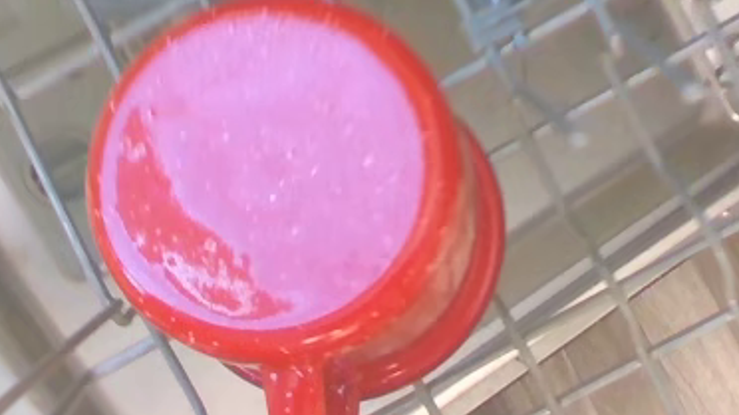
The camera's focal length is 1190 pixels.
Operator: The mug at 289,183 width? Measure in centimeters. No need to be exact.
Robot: ~7 centimeters
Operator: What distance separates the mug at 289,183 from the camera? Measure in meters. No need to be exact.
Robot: ~0.24 meters
